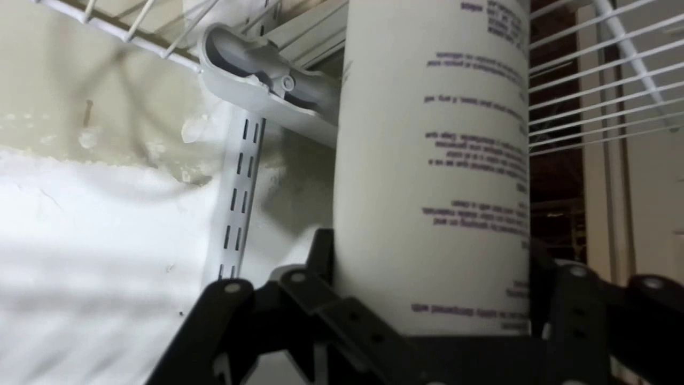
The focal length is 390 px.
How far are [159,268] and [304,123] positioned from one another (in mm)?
158

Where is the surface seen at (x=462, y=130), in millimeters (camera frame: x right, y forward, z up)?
(38, 127, 21)

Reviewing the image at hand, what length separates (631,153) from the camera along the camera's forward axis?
1.303 metres

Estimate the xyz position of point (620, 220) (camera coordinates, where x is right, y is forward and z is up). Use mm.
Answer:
(891, 1270, -81)

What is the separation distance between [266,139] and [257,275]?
12.4cm

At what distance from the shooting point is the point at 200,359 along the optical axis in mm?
85

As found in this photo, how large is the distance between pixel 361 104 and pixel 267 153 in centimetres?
23.6

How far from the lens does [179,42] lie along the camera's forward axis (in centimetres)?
27.8

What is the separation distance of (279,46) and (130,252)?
18.4 centimetres

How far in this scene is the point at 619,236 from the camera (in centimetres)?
126.3

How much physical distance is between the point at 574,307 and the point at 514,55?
8.8cm

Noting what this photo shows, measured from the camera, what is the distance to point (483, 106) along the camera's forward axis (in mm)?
129

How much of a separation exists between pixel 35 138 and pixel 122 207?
0.069 metres

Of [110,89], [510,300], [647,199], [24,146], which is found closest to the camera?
[510,300]

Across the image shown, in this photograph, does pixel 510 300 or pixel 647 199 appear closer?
pixel 510 300

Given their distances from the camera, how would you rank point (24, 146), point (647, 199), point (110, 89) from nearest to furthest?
point (24, 146)
point (110, 89)
point (647, 199)

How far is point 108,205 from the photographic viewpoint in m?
0.284

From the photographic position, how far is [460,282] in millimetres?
119

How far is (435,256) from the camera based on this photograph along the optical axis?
0.393 ft

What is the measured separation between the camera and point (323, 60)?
0.881 ft

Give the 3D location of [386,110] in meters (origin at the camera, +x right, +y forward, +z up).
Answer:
(0.014, 0.133, 0.029)

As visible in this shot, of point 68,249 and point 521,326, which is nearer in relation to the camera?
point 521,326

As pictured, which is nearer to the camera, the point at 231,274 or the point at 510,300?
the point at 510,300
